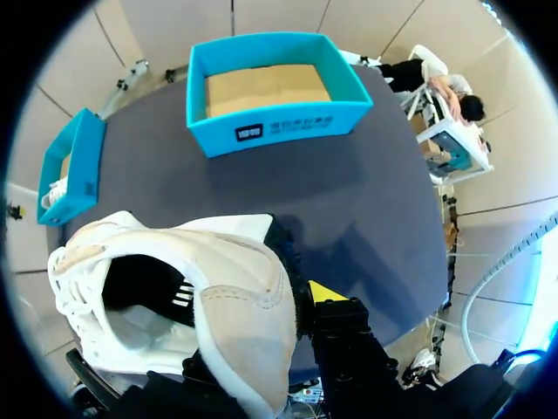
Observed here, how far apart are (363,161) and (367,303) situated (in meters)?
0.379

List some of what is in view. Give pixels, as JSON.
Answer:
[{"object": "heel collar", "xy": [245, 297]}]

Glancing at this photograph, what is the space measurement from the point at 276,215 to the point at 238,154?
16.7 centimetres

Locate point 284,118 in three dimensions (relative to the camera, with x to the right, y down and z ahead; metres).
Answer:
(-0.012, -0.183, 0.314)

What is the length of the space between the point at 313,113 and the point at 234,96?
0.818 ft

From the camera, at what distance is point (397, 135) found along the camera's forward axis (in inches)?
19.25

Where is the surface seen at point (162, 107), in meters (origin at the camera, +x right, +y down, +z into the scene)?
(-0.379, -0.317, 0.374)

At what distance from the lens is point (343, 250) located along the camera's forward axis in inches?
16.33

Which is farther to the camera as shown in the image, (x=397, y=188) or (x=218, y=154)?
(x=397, y=188)

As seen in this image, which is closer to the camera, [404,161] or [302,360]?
[302,360]

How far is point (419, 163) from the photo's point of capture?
0.495 metres

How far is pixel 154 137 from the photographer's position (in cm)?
36.5

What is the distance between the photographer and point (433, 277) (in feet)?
1.521

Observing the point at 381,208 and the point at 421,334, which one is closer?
the point at 381,208

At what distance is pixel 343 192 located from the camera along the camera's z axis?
0.430 m

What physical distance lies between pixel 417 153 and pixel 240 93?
1.952 feet

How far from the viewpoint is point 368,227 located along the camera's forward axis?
43.2 centimetres

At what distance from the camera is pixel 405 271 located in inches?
17.40
